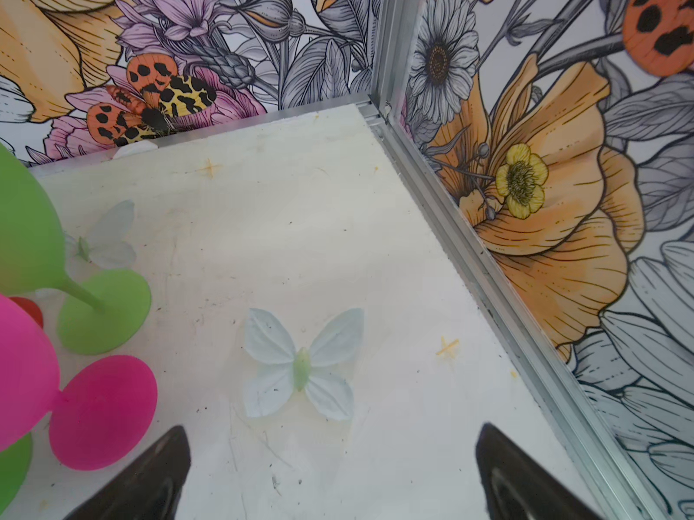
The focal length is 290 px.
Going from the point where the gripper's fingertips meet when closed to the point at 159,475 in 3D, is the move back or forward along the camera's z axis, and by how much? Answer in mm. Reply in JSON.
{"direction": "back", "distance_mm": 20}

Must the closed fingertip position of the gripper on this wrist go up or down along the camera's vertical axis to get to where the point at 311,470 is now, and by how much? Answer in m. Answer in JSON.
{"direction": "down", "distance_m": 0.085}

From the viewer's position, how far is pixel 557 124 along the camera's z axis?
0.252 metres

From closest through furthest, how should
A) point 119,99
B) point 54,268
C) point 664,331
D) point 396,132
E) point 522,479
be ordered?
point 522,479 → point 54,268 → point 664,331 → point 119,99 → point 396,132

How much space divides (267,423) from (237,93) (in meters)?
0.367

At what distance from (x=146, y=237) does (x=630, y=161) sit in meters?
0.401

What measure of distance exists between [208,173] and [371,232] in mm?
195

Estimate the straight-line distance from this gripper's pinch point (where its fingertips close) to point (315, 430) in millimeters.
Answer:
137

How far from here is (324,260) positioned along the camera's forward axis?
0.283 meters

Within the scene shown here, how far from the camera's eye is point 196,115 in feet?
1.241

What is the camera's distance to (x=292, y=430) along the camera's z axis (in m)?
0.210

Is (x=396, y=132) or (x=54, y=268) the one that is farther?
(x=396, y=132)

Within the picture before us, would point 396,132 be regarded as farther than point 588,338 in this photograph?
Yes

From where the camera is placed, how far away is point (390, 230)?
30.5 centimetres

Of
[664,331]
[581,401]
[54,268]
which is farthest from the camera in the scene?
[581,401]

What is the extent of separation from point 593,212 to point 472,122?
15.0 cm

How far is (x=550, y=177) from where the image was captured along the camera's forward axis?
267 mm

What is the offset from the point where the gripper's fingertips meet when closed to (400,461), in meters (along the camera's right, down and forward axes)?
(0.044, 0.081, 0.114)

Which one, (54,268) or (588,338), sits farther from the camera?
(588,338)

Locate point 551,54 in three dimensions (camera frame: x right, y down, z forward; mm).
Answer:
(157, -148, 243)

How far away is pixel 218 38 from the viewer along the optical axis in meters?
0.327

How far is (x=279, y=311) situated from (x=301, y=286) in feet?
0.097

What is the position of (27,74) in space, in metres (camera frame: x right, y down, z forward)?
(-0.317, -0.172, 0.281)

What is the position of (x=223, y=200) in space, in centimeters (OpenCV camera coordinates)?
(-13.5, -5.9, 31.1)

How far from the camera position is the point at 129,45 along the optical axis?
0.299m

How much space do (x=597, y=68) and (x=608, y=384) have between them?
0.237 metres

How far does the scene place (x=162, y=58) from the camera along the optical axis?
0.319 m
